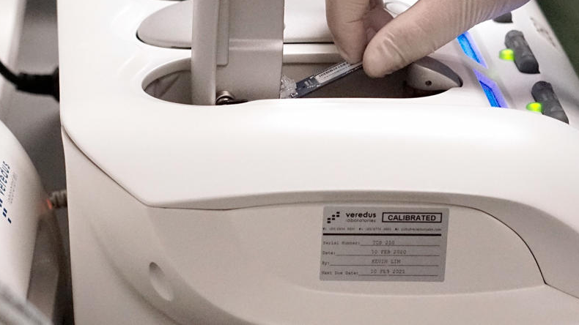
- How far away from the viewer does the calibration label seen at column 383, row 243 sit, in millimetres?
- 729 millimetres
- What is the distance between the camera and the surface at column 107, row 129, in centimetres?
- 72.3 centimetres
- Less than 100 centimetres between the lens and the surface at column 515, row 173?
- Yes
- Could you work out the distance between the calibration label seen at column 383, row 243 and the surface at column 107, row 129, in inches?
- 5.7 inches
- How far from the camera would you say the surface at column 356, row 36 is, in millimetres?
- 780 millimetres
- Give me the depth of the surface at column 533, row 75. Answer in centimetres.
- 82.2 centimetres
